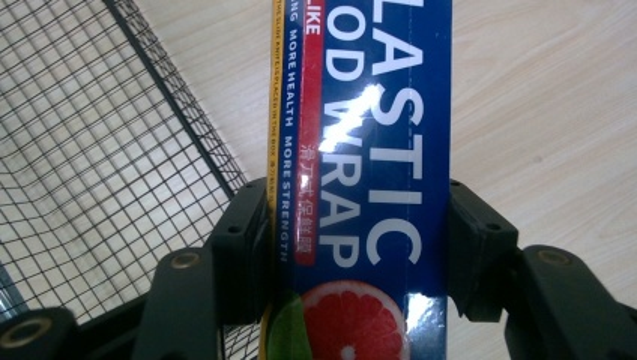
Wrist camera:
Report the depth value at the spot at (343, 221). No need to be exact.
~8cm
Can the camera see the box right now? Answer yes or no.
yes
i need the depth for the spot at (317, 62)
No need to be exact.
~8cm
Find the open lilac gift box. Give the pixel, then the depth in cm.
can't see any open lilac gift box
